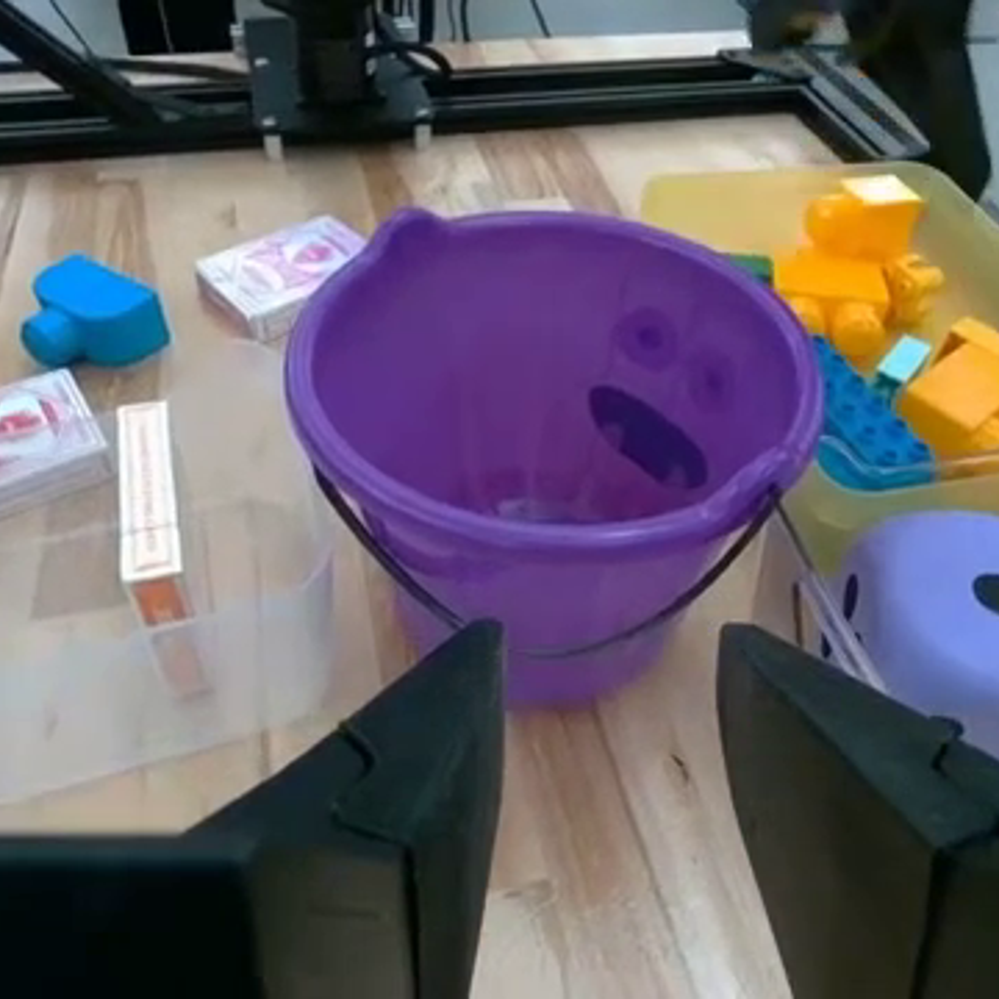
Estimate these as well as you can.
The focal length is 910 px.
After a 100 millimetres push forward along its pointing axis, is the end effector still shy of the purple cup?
Yes.
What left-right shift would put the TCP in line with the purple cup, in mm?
Left 5 millimetres.
